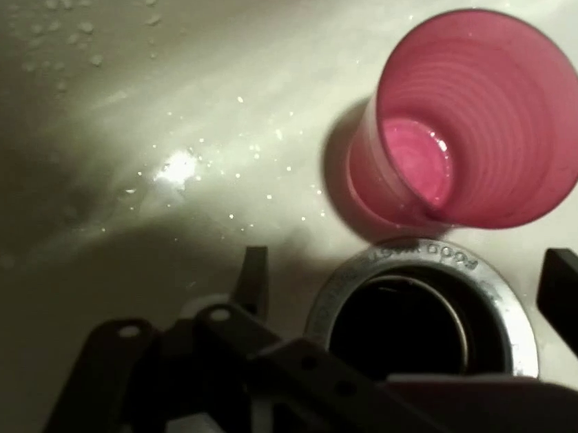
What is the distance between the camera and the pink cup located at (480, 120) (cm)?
22.4 centimeters or so.
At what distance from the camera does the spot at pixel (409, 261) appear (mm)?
About 239 millimeters.
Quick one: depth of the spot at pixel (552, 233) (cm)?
It's roughly 24.5 centimeters from the lens.
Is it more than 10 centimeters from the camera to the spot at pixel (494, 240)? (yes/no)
Yes
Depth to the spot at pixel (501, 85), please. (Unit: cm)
It's about 20.0 centimeters away.
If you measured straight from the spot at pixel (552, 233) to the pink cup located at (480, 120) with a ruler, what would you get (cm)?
I get 7.1 centimeters.
